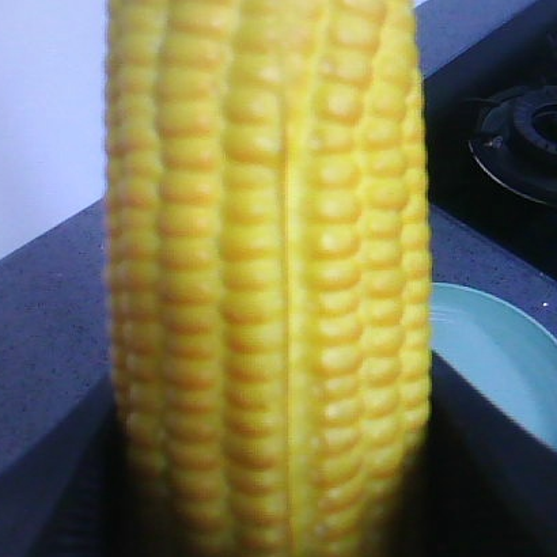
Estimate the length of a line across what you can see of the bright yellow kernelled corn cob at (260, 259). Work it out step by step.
Physical size ≈ 4.7 cm
Opposite edges: (109, 259), (431, 259)
Apparent size = 431 - 109 = 322 px
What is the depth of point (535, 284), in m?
0.516
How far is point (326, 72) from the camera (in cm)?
8.5
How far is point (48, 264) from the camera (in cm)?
52.3
